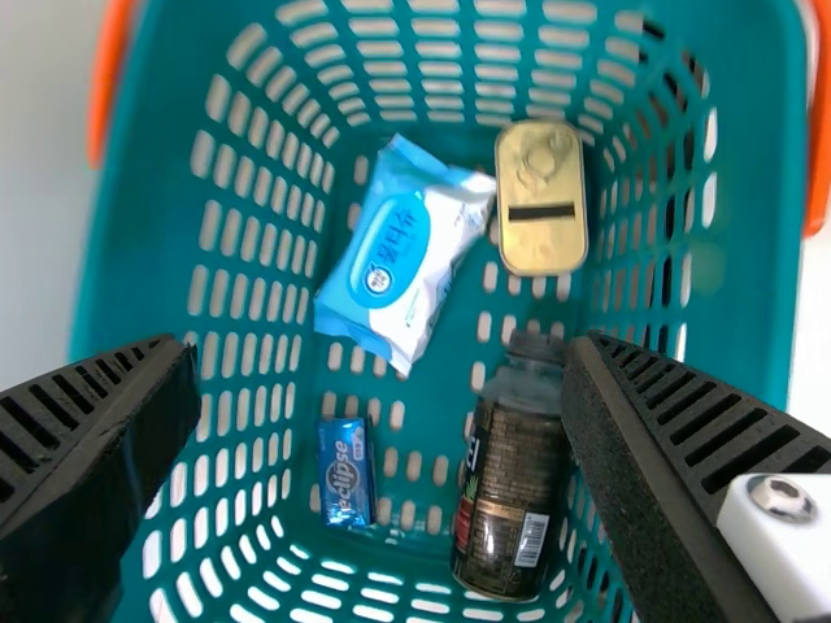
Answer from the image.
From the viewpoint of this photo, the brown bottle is 0.30 m away.
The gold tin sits 0.33 m from the camera.
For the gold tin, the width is 0.06 m.
